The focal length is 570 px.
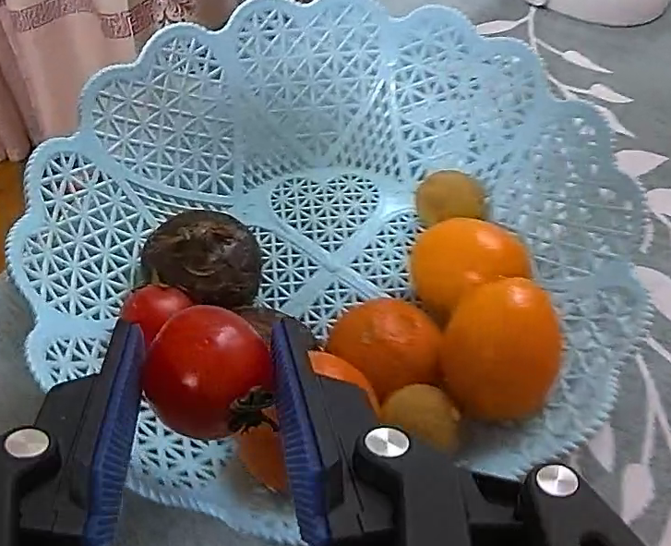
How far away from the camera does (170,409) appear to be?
0.110 metres

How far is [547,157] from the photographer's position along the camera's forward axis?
0.697ft

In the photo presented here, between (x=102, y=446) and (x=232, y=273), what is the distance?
12.0cm

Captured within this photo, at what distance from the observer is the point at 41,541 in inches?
2.44

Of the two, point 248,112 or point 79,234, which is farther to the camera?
point 248,112

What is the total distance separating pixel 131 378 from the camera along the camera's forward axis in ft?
0.324

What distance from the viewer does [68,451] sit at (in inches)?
2.97

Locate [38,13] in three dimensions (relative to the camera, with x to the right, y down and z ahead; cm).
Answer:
(-59.7, -52.9, 96.2)

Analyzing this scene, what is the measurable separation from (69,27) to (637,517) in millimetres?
1235

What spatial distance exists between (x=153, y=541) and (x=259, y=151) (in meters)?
0.165

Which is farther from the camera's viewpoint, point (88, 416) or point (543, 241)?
point (543, 241)

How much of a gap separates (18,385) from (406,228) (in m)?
0.164

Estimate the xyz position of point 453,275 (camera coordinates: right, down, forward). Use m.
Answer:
(0.039, 0.002, 0.185)

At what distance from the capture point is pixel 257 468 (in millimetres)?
144

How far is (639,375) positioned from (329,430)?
158mm

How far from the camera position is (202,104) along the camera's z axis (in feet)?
0.762

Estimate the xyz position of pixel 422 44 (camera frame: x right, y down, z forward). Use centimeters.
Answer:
(4.1, -9.7, 23.5)

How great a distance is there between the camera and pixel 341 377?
141mm

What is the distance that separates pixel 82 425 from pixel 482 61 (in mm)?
210

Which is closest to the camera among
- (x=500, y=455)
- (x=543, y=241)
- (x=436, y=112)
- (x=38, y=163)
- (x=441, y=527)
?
(x=441, y=527)

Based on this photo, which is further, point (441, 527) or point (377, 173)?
point (377, 173)

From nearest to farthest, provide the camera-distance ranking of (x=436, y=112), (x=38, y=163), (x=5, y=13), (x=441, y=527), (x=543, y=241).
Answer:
(x=441, y=527) → (x=38, y=163) → (x=543, y=241) → (x=436, y=112) → (x=5, y=13)

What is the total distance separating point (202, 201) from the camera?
231mm
